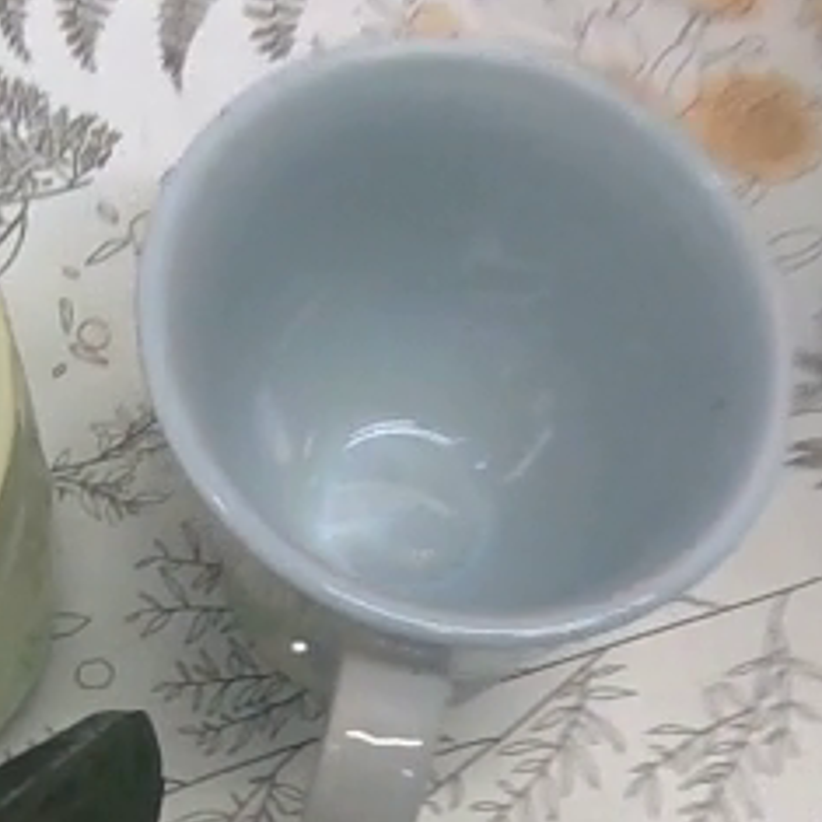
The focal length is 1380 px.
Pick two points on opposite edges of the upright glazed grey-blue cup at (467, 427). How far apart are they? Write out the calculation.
Physical size ≈ 8.1 cm
Edge pixels: (200, 515), (782, 324)
Apparent size = √((782 - 200)² + (515 - 324)²) = 613 px
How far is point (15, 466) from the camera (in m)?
0.168
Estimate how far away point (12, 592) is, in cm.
18.8
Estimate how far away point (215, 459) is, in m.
0.163
